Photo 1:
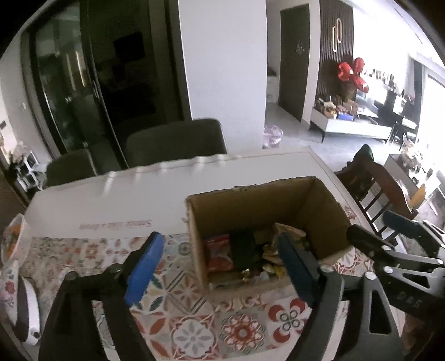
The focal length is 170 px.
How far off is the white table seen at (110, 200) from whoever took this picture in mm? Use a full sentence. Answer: The image puts the white table seen at (110, 200) at a depth of 464 millimeters.
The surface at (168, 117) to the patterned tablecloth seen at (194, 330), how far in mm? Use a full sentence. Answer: The actual distance between the surface at (168, 117) and the patterned tablecloth seen at (194, 330) is close to 1471 millimeters.
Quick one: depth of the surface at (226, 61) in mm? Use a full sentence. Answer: Seen from the camera, the surface at (226, 61) lies at a depth of 929 millimeters.
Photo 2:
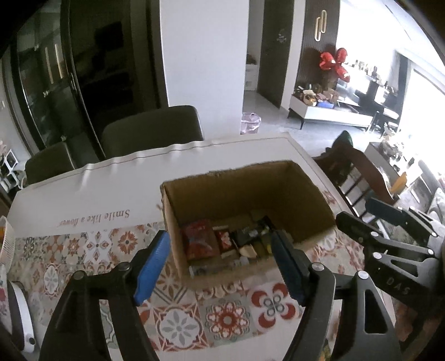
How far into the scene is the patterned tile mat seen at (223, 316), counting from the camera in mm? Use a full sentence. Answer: Measured from the camera, the patterned tile mat seen at (223, 316) is 244 millimeters away.
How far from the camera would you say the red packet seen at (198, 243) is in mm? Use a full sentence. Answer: The depth at the red packet seen at (198, 243) is 308 millimeters.
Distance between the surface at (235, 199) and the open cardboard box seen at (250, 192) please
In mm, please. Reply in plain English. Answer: Straight-line distance, the surface at (235, 199) to the open cardboard box seen at (250, 192): 32 millimeters.
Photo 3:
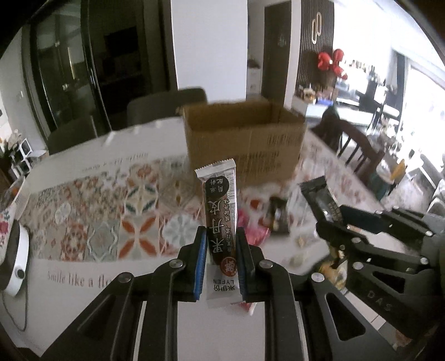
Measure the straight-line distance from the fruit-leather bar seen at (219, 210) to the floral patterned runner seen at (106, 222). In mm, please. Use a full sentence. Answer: The Euclidean distance from the fruit-leather bar seen at (219, 210) to the floral patterned runner seen at (106, 222) measures 330 millimeters.
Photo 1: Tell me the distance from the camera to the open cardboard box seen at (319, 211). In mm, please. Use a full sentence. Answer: Seen from the camera, the open cardboard box seen at (319, 211) lies at a depth of 276 millimeters.
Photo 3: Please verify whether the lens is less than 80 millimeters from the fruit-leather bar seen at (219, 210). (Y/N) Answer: N
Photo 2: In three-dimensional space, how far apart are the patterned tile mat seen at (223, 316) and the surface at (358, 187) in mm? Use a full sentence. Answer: distance from the patterned tile mat seen at (223, 316) to the surface at (358, 187) is roughly 1884 millimeters
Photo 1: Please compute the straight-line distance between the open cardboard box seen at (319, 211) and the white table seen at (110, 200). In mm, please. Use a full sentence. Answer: The straight-line distance between the open cardboard box seen at (319, 211) and the white table seen at (110, 200) is 564 millimeters.
